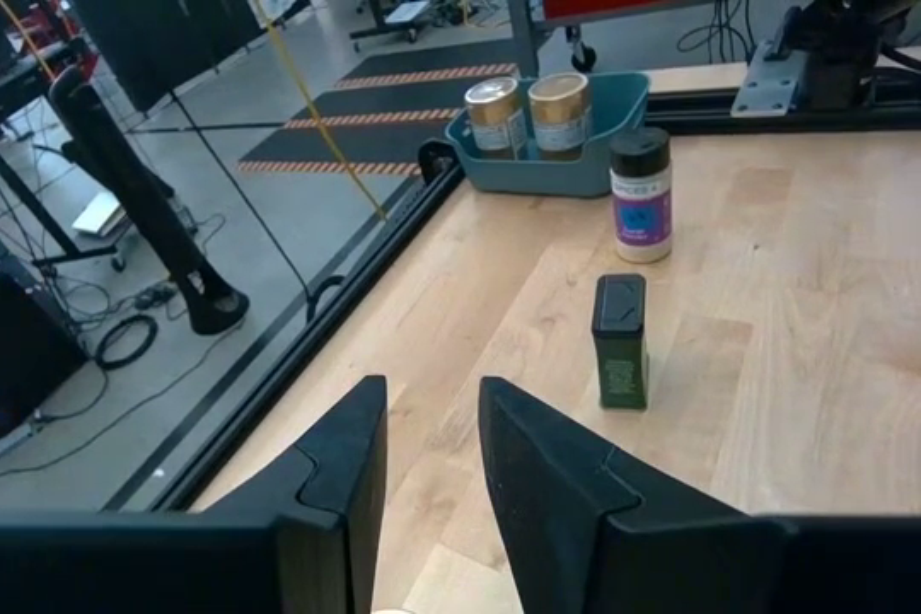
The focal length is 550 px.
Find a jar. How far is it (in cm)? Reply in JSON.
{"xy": [638, 145], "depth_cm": 43.3}
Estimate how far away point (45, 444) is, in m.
1.975
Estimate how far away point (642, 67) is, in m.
2.478
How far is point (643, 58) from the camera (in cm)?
253.0
